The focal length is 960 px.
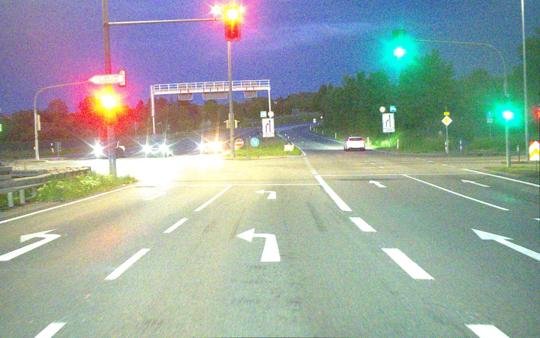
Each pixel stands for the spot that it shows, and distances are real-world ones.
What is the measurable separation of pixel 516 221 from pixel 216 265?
29.2 ft

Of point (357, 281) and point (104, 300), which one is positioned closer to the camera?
point (104, 300)

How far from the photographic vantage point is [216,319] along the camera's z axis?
8539 millimetres

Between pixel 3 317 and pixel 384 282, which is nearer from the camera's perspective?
pixel 3 317

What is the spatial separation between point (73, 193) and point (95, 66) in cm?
1229

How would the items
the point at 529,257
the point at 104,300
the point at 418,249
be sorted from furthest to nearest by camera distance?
1. the point at 418,249
2. the point at 529,257
3. the point at 104,300

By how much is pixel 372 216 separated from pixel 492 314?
1190cm

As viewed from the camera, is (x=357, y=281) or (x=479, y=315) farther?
(x=357, y=281)

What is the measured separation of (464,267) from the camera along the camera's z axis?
482 inches

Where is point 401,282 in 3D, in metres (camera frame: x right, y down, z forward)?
(1.49, 1.30, 10.84)

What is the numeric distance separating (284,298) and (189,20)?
2946 centimetres

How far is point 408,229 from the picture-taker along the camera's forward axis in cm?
1761

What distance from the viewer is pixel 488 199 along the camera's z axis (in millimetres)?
26214

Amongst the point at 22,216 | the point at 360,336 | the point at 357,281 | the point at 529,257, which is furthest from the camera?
the point at 22,216

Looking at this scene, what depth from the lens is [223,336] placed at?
7.69m

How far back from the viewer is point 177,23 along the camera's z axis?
38.3 metres

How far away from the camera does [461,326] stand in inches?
322

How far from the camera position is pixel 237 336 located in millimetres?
7791

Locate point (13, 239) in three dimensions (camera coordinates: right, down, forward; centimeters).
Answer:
(-416, 119, 1571)

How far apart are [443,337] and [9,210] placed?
17019 millimetres

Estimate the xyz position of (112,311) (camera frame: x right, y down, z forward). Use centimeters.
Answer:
(-143, 133, 885)

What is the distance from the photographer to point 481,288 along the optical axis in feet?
34.2

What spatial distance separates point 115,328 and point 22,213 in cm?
1448
